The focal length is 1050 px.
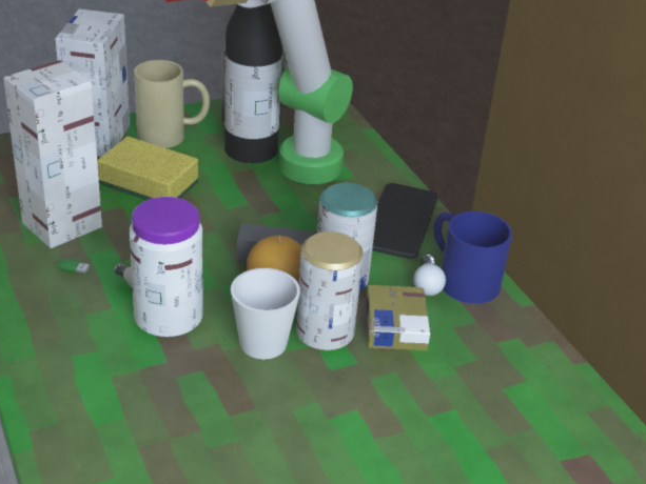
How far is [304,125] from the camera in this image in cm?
140.3

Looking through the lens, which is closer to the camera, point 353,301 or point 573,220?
point 353,301

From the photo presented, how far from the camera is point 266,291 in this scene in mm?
1170

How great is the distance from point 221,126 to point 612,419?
720 mm

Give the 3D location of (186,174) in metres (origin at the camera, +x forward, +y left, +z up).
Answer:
(1.383, 0.180, 0.089)

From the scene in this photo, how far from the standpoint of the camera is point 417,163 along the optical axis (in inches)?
116.20

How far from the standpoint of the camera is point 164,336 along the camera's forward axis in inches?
45.86

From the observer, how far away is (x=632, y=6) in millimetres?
1488

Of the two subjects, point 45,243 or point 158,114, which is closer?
point 45,243

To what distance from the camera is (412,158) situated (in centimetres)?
297.2

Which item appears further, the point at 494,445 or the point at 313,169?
the point at 313,169

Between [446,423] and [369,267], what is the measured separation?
0.233 metres

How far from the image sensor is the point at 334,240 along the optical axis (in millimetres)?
1134

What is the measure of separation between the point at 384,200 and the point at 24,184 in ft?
1.517

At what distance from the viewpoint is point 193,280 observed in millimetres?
1137

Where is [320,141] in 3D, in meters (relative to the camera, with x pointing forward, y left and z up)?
(1.417, 0.003, 0.135)

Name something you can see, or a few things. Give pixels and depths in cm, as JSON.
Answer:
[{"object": "jar", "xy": [167, 266], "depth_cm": 110.7}, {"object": "phone", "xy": [403, 220], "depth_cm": 137.0}, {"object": "box", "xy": [396, 318], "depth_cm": 118.5}]

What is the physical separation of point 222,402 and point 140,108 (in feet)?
1.728
